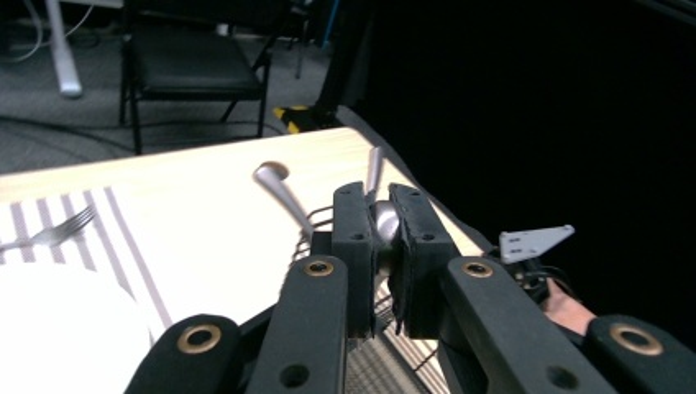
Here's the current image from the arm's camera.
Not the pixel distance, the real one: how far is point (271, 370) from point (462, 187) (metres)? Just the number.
1.43
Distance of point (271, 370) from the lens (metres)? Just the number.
0.05
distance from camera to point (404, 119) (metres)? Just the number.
1.60
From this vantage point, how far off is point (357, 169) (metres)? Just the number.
0.67
